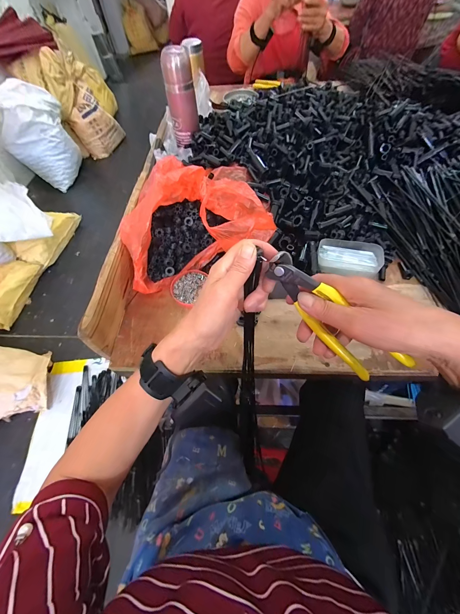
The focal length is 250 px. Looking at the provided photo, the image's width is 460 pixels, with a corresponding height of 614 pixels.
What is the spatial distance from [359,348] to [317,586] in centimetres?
30.5

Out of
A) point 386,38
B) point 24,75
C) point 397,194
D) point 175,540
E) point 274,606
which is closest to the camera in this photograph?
point 274,606

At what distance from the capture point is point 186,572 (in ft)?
0.748

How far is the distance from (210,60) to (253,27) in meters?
0.687

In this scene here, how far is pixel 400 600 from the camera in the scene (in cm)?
66.0

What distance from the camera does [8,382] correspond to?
110.1cm

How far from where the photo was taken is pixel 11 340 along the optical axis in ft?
4.580

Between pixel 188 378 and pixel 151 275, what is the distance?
0.289 m

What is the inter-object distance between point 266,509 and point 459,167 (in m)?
0.779

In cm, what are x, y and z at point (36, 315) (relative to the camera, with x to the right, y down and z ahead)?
(-116.2, 4.8, 147.5)

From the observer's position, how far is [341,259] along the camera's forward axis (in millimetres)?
497

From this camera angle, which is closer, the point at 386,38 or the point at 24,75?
the point at 386,38

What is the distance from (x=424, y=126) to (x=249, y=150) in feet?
1.478

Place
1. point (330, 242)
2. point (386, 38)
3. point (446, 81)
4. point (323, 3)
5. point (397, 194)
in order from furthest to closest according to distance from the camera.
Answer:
1. point (386, 38)
2. point (323, 3)
3. point (446, 81)
4. point (397, 194)
5. point (330, 242)

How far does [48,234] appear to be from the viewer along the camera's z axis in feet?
5.143

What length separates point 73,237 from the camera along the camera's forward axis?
69.81 inches

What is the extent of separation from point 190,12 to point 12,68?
4.875ft

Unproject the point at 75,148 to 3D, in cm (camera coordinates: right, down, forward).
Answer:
(-125.4, -128.2, 199.1)

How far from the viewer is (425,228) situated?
50.7 centimetres

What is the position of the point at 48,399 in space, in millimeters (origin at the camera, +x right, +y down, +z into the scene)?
(-868, 439, 1171)

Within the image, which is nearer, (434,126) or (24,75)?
(434,126)

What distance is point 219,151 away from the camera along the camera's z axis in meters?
0.563

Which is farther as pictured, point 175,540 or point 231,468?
point 231,468
